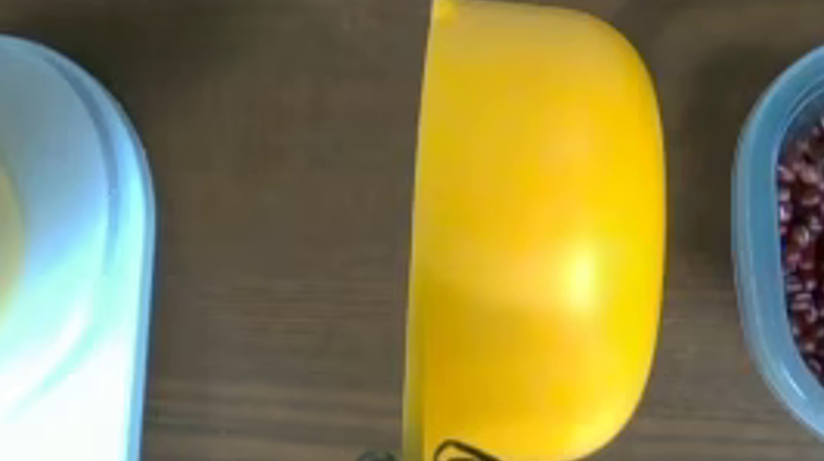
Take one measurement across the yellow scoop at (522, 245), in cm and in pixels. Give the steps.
True span ≈ 2.6 cm
Edge pixels: (412, 240), (659, 252)
Span in pixels = √((659 - 412)² + (252 - 240)²) = 247 px
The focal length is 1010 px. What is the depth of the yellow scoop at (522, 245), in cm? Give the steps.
Distance from the camera = focal length × true span / span in pixels = 1010 × 2.6 / 247 = 10.6 cm
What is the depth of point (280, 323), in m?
0.355
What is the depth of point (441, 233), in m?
0.101
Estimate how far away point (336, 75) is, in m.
0.379
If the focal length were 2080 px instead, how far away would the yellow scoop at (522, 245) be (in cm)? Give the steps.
Distance from the camera = focal length × true span / span in pixels = 2080 × 2.6 / 247 = 21.9 cm
